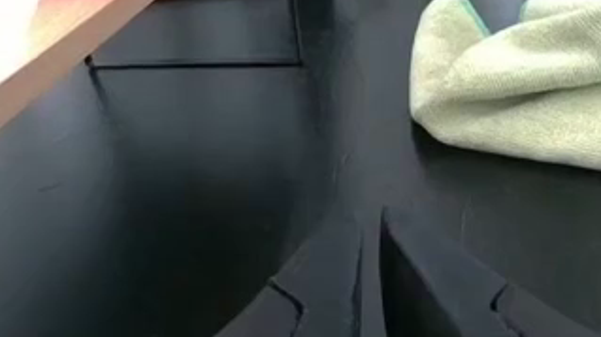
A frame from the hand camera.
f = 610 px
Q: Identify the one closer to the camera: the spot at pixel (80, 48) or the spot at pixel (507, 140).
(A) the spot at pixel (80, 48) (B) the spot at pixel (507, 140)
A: A
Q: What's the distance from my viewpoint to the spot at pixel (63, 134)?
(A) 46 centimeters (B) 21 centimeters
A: A
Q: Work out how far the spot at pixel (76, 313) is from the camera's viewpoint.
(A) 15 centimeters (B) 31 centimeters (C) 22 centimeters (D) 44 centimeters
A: B
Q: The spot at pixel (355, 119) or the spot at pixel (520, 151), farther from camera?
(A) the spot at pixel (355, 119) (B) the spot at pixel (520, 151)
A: A
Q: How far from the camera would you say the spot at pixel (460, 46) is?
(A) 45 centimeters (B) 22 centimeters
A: A
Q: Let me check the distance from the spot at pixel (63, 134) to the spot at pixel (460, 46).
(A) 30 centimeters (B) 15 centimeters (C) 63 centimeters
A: A
